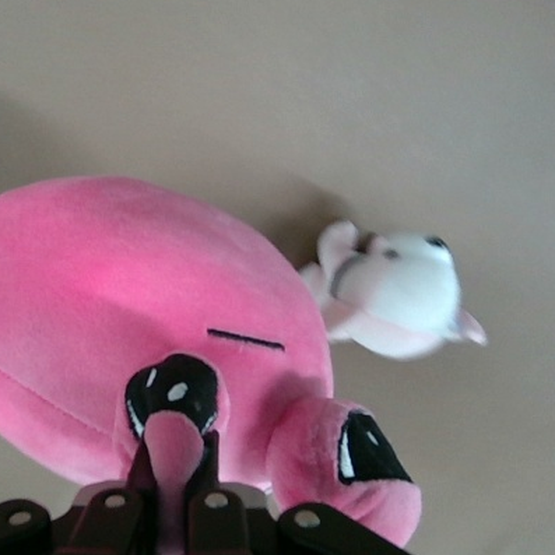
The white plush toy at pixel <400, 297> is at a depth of 44.4 centimetres.
